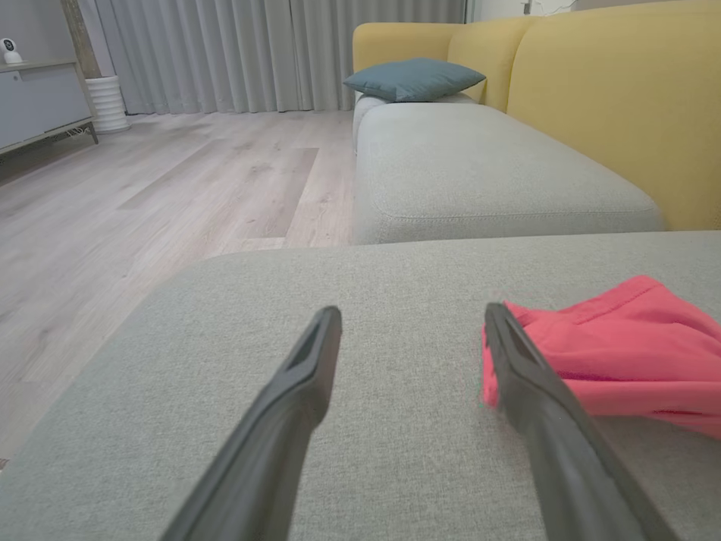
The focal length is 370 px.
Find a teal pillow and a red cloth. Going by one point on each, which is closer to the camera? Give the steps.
Teal pillow: at (415, 80), depth ~ 152.9 cm
Red cloth: at (648, 361), depth ~ 20.4 cm
Comparison: 20.4 < 152.9
Answer: red cloth
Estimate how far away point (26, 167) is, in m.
1.927
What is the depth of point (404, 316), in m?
0.317
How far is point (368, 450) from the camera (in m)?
0.217
